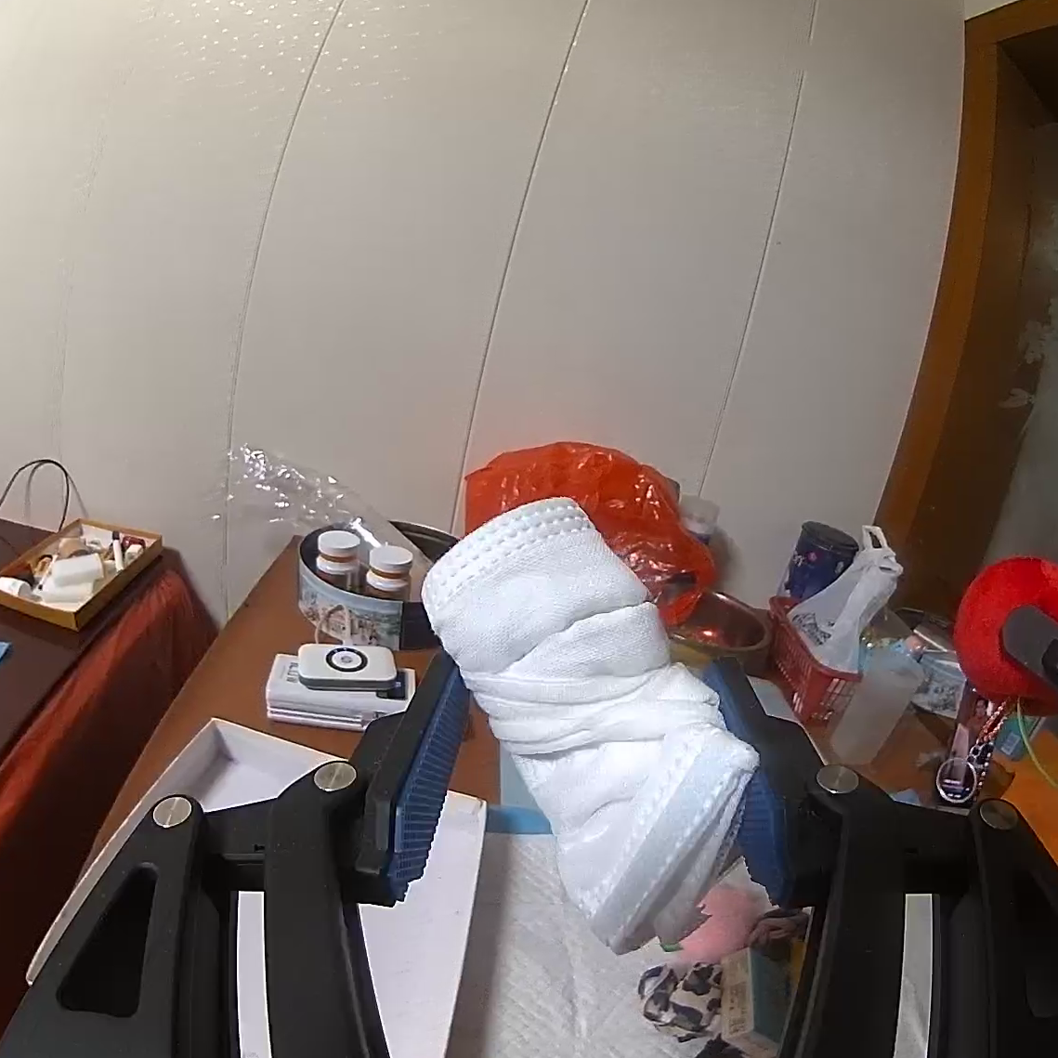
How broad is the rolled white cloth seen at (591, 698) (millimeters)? The rolled white cloth seen at (591, 698): about 38 millimeters.
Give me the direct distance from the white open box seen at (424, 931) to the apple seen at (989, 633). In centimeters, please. 38.9 centimeters or so.
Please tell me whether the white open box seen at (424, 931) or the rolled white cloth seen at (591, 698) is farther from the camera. The white open box is further away.
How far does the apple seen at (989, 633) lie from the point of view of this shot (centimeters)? I'd say 15.6 centimeters.
